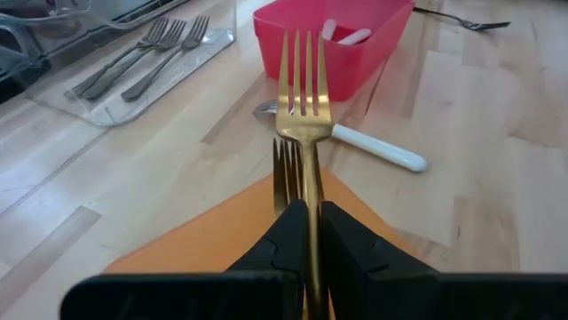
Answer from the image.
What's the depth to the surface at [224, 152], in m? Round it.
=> I'd estimate 0.26 meters.
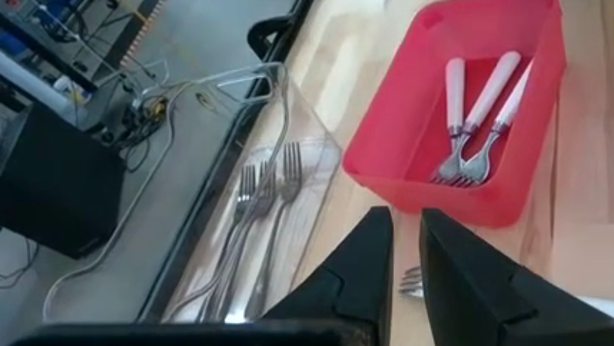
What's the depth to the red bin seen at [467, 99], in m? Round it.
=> I'd estimate 0.39 meters.
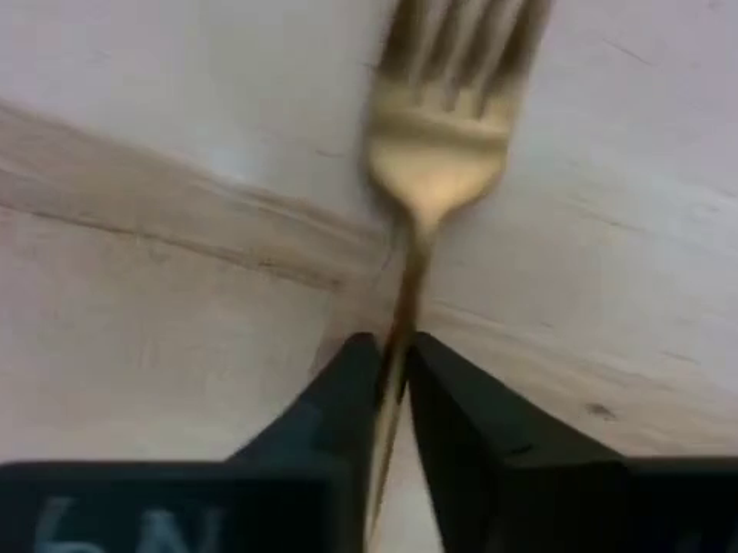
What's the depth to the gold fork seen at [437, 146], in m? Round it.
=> I'd estimate 0.09 meters.
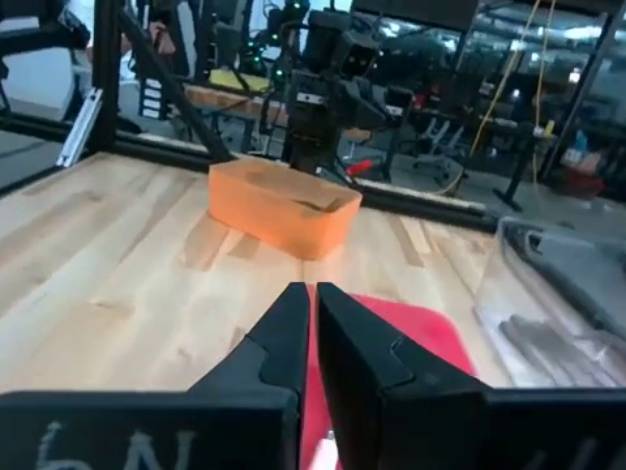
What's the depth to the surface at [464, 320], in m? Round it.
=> I'd estimate 0.42 meters.
